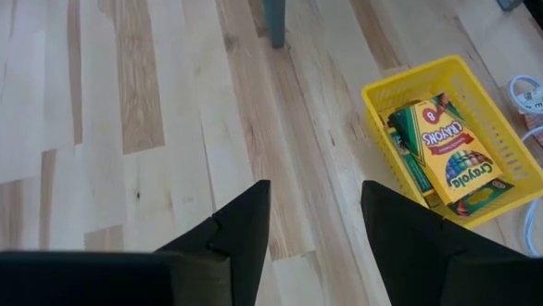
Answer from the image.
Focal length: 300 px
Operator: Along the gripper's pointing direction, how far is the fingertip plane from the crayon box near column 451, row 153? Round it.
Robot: 17 centimetres forward.
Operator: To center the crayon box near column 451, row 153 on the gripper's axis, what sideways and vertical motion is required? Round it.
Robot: The gripper should go 14 centimetres right and 6 centimetres down.
